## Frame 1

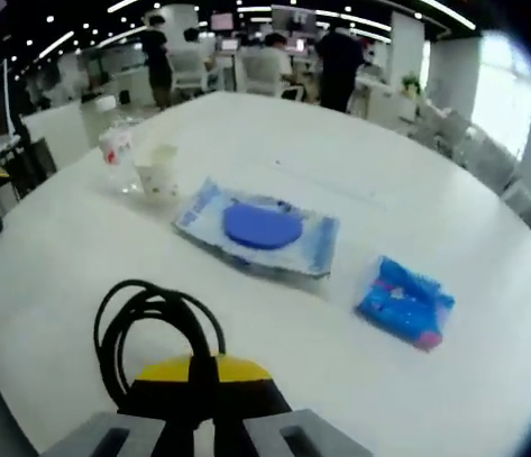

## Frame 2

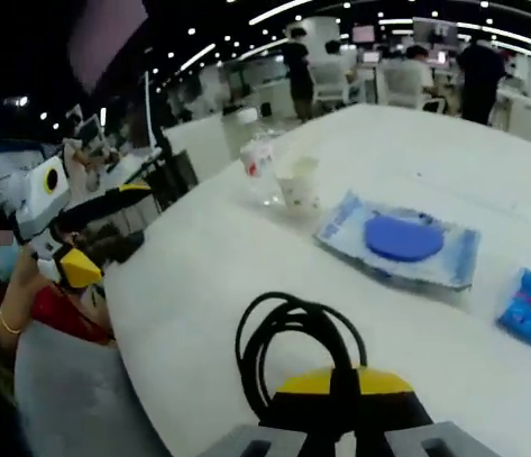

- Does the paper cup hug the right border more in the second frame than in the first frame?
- Yes.
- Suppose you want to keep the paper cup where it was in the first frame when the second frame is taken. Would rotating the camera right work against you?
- No.
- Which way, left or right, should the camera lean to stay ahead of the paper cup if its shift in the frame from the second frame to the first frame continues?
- Left.
